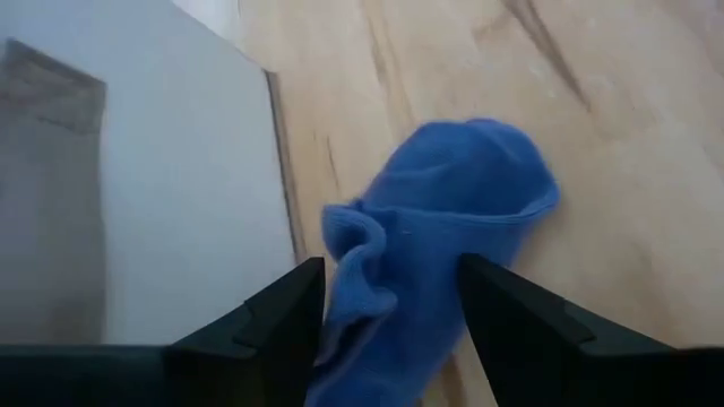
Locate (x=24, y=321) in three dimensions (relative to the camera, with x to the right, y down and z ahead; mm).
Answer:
(-79, 26, 84)

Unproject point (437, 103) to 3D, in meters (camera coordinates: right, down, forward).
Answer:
(0.031, -0.044, 0.156)

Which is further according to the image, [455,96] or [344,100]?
[344,100]

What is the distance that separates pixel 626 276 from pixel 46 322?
6.04 inches

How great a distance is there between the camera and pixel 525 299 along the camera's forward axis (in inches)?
2.90

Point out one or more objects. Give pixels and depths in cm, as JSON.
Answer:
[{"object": "small blue cloth", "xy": [454, 226], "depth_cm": 10.6}]

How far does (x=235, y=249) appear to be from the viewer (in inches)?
5.93

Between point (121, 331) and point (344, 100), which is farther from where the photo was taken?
point (344, 100)

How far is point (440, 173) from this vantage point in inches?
4.34

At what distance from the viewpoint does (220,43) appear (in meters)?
0.211

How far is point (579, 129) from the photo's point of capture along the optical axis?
122mm

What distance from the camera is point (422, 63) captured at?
16.5 cm

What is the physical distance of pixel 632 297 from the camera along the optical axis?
104 mm

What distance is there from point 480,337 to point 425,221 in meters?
0.034

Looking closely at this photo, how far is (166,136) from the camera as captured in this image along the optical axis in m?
0.146

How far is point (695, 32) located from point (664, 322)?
0.088 meters

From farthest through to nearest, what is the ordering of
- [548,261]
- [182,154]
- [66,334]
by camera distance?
[182,154], [548,261], [66,334]

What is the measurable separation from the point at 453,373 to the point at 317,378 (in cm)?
5.1
